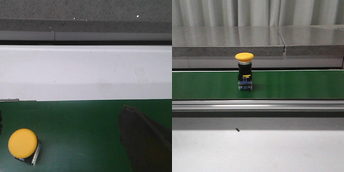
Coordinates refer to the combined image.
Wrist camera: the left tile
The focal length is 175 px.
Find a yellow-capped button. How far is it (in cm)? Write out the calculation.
Location: (23, 143)
Edges: (12, 134), (33, 152)
Apparent size = sqrt((33 - 12)^2 + (152 - 134)^2) = 28 px
Physical size: about 4.0 cm
Distance = focal length * physical size / apparent size = 175 * 4.0 / 28 = 25.0 cm
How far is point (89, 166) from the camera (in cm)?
29.0
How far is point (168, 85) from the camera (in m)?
0.453
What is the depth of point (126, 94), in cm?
43.3
